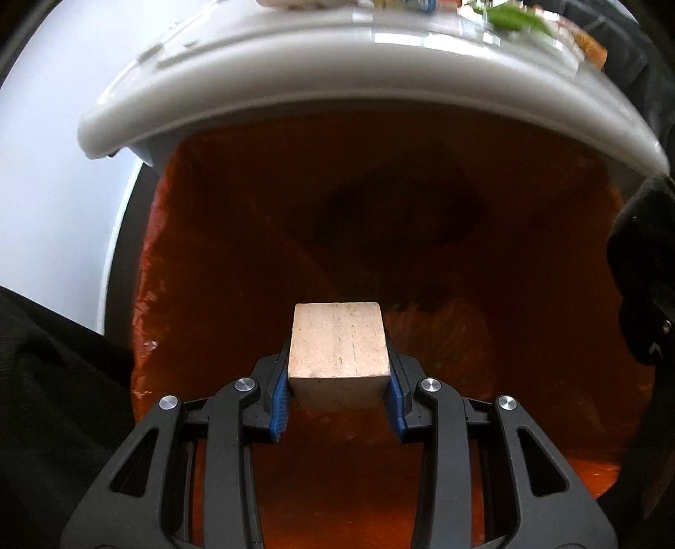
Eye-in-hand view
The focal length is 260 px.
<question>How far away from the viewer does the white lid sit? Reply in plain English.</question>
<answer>Around 8.2 cm.</answer>
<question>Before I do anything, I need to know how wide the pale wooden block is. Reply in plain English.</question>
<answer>roughly 3.5 cm</answer>
